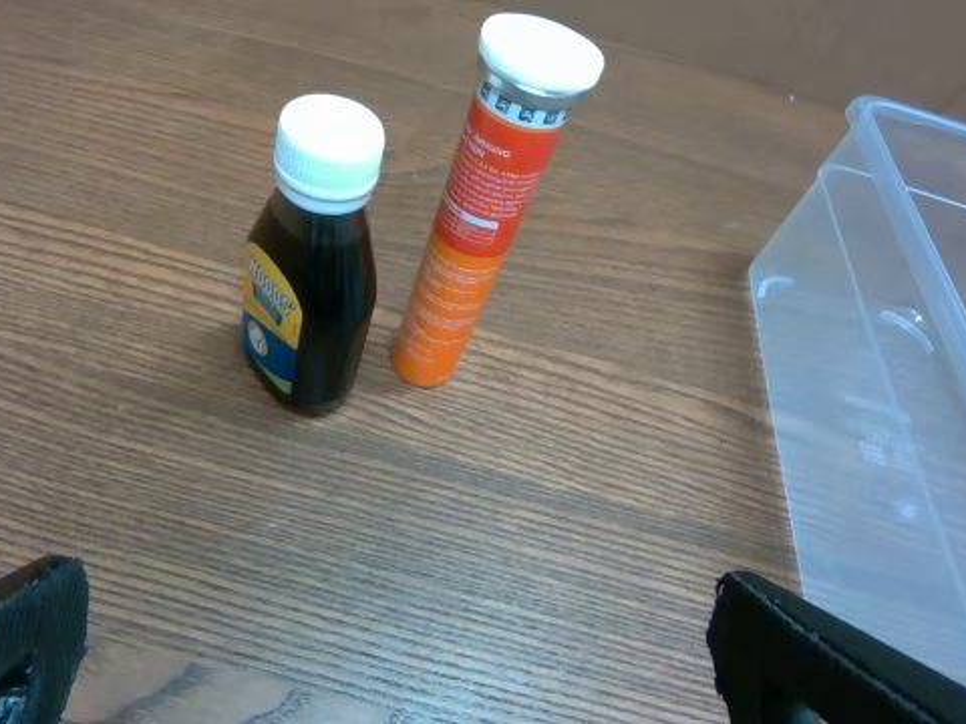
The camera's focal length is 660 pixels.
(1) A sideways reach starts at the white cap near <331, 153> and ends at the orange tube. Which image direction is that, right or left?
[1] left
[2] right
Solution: 2
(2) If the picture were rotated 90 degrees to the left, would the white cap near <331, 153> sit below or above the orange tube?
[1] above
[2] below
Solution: 2
